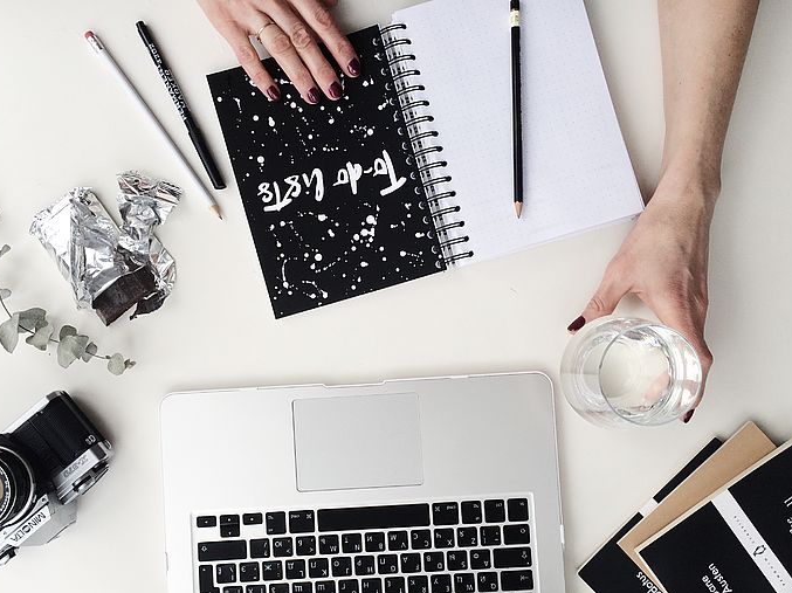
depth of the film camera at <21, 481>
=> around 32.3in
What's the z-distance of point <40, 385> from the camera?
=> around 35.1in
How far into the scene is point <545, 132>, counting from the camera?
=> around 35.0in
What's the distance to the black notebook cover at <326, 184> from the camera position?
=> around 34.9in
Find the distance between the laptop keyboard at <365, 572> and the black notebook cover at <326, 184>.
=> around 12.1in
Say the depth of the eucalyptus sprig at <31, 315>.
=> around 34.4in
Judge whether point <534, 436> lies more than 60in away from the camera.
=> no
